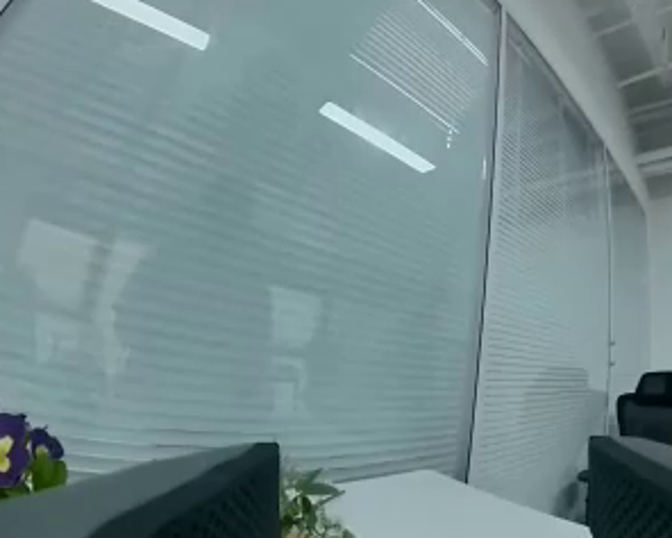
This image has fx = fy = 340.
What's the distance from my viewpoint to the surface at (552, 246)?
I'd say 1010 millimetres.

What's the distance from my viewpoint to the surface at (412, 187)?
I'd say 726 millimetres.

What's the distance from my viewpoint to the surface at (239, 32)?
I'd say 554 millimetres.

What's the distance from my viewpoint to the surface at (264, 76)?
I'd say 577 millimetres.

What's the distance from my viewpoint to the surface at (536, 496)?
I'd say 846 millimetres.

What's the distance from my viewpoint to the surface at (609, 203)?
I'd say 1412 millimetres.

